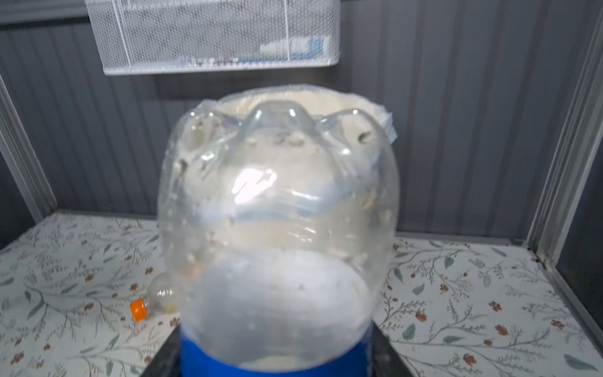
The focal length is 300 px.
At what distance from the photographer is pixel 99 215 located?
76.1 cm

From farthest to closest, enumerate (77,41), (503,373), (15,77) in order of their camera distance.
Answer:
(15,77) → (77,41) → (503,373)

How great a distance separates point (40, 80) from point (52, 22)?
14.6 centimetres

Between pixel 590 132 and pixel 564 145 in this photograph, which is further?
pixel 564 145

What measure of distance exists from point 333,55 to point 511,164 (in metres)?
0.40

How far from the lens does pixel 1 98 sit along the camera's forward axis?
0.66 metres

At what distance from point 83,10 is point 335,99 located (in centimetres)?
51.4

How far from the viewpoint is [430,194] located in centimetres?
63.6

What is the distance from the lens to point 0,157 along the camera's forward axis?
0.70 meters

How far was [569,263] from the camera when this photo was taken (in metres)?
0.59

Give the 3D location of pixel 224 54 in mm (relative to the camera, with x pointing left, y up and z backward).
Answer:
(122, 198, -451)

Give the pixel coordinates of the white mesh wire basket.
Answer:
(219, 22)

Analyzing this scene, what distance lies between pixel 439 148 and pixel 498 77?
14.2 centimetres

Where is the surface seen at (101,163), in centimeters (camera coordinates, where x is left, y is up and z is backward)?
(51.0, 6.1, -72.8)

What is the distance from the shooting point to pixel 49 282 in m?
0.58

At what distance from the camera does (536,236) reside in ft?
2.06

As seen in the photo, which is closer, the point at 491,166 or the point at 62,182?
the point at 491,166

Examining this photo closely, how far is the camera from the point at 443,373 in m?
0.43
